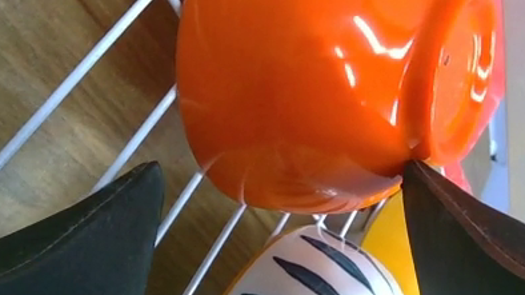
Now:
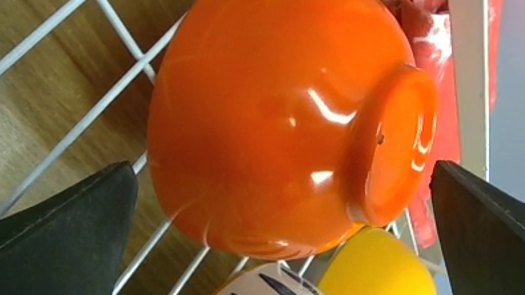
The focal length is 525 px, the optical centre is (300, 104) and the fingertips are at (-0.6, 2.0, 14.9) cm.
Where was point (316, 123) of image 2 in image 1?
[366, 54]
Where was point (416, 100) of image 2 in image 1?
[475, 20]
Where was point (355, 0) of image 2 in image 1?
out of view
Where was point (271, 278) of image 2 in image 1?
[313, 239]
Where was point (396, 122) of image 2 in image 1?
[456, 46]
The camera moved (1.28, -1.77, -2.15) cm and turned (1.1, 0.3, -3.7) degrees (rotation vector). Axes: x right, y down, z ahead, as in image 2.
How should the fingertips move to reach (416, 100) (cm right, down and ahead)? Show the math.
Same point in image 1: (475, 20)
Lens distortion: small
Without the rotation = (475, 20) rotated by (-1.1, -0.3, 3.7) degrees = (476, 42)
Disparity in x = 476 - 416 = 60 px
Pixels from centre = 476 - 300 = 176 px
Depth = (focal length × move right - pixels from centre × move ahead) / disparity = (525 × 1.28 - 176 × (-2.15)) / 60 = (672 - (-378.4)) / 60 = 1050.4 / 60 = 17.5 cm
Right of the camera = (x - centre x) × depth / focal length = (416 - 300) × 17.5 / 525 = 3.9 cm
Down from the camera = (y - centre y) × depth / focal length = (100 - 104) × 17.5 / 525 = -0.1 cm
Offset = (right, down, depth) - fingertips = (3.9, -0.1, 17.5) - (-0.6, 2.0, 14.9) = (4.5, -2.1, 2.6) cm
If I closed now, would that point be between the fingertips? no
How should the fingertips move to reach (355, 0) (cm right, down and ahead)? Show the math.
Same point in image 1: out of view, so can't triangulate
Depth by eye ≈ 16.5 cm
Right of the camera = (x - centre x) × depth / focal length = (355 - 300) × 16.5 / 525 = 1.7 cm
Down from the camera = (y - centre y) × depth / focal length = (0 - 104) × 16.5 / 525 = -3.3 cm
Offset = (right, down, depth) - fingertips = (1.7, -3.3, 16.5) - (-0.6, 2.0, 14.9) = (2.3, -5.3, 1.6) cm
If I closed now, would that point be between the fingertips? no
